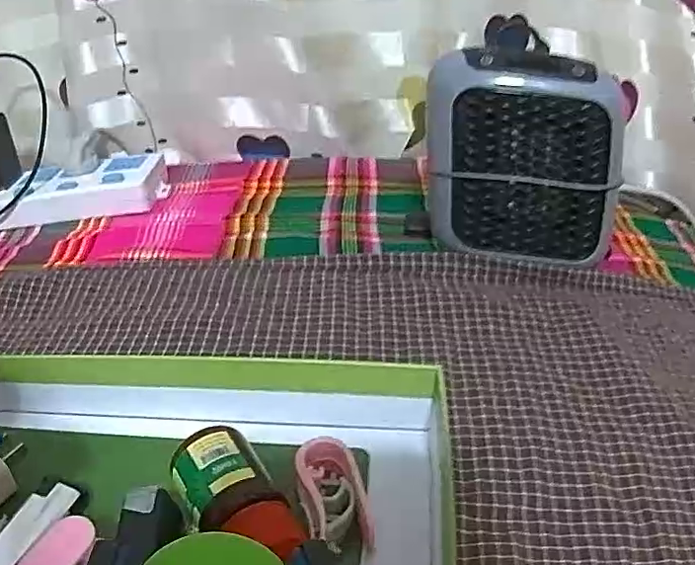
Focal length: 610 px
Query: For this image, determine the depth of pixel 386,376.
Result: 9 in
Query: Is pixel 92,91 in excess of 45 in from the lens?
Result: no
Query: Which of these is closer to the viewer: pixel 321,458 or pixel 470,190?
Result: pixel 321,458
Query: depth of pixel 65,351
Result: 12 in
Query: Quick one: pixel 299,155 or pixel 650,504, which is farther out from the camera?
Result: pixel 299,155
